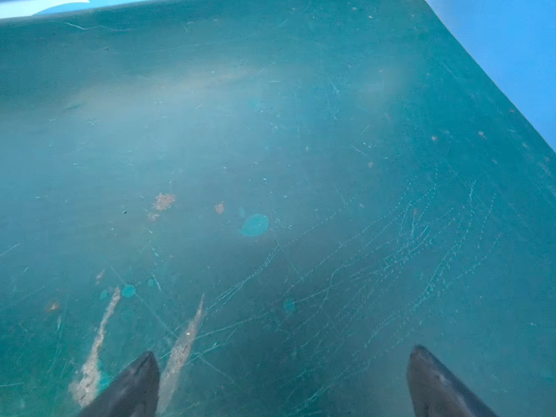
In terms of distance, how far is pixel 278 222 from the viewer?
19.1 centimetres

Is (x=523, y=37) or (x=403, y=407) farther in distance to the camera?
(x=523, y=37)

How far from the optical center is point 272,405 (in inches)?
5.64

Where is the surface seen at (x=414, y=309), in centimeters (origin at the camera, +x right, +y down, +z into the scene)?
(7.9, 5.4, 16.3)

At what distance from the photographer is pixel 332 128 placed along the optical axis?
229mm

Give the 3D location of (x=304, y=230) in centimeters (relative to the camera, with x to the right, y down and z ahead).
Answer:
(1.8, 1.3, 18.8)

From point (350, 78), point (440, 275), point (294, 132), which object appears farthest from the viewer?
point (350, 78)

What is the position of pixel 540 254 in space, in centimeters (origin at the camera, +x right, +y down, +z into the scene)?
(16.5, 2.7, 17.7)

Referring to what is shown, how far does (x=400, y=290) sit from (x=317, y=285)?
0.162ft

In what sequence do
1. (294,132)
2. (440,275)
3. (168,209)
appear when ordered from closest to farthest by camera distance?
(440,275)
(168,209)
(294,132)

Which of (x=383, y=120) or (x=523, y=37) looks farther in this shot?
(x=523, y=37)

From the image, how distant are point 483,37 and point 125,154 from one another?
0.375 metres

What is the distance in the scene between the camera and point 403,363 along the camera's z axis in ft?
0.495

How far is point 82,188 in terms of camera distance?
0.207 metres

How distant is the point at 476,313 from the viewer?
0.530 feet

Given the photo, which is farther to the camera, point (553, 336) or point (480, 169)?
point (480, 169)

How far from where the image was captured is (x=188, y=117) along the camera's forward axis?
0.785 feet

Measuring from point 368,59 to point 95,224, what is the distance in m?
0.270

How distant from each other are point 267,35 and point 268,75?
0.060 m

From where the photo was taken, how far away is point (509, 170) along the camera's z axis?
206 millimetres

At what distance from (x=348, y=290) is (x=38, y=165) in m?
0.247

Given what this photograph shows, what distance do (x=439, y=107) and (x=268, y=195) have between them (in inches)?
6.49

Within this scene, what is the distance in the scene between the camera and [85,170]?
0.215m
